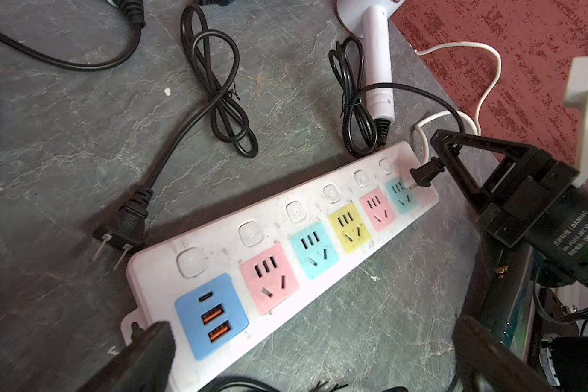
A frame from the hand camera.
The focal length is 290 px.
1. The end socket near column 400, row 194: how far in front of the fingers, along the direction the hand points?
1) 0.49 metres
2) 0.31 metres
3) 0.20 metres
3)
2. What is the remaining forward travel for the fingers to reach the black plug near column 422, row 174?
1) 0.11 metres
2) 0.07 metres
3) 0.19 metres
3)
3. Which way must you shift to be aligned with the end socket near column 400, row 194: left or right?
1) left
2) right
2)
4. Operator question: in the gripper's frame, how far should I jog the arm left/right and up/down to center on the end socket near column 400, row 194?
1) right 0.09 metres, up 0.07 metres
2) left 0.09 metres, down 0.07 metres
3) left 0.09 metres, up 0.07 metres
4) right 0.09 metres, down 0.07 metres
4)
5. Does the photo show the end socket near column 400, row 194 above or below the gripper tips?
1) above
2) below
1)
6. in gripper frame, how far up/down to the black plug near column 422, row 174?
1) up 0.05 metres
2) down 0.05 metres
2)
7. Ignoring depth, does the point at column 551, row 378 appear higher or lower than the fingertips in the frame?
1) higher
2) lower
2)
